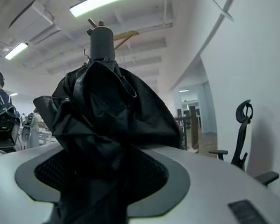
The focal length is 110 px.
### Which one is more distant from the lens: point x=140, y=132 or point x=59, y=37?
Point x=59, y=37.

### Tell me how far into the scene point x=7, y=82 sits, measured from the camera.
1.64 m.

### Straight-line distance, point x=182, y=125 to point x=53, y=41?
4.26 m.

